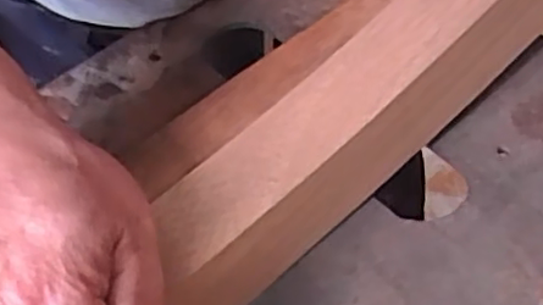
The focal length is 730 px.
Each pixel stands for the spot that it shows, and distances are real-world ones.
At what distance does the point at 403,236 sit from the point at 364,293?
1.39 inches

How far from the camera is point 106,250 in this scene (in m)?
0.28

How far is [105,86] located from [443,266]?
0.23 meters

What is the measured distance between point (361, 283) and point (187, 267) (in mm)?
85

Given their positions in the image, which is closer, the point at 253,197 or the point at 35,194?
the point at 35,194

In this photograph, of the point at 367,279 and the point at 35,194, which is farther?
the point at 367,279

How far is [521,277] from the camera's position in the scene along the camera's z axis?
1.046ft

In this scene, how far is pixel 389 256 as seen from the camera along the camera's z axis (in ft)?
1.12

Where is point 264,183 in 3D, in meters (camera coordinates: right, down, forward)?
(-0.002, 0.013, 0.317)

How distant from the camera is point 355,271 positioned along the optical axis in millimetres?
342

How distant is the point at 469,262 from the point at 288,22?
199 mm

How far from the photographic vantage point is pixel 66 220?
0.884 feet

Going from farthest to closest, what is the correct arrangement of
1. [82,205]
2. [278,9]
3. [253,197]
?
[278,9], [253,197], [82,205]

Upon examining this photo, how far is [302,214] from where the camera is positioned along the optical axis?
12.94 inches

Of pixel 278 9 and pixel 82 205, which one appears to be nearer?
pixel 82 205

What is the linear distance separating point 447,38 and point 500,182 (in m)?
0.08

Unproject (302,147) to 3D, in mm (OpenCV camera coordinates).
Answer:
(14, -2, 324)

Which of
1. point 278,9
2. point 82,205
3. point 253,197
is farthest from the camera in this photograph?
point 278,9

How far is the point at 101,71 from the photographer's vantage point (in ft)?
1.49

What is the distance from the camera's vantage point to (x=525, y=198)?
0.35 metres

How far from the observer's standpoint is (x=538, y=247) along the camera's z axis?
0.33 meters

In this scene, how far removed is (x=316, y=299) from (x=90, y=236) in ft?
0.36

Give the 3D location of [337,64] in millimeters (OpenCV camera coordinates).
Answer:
(31, -41, 347)
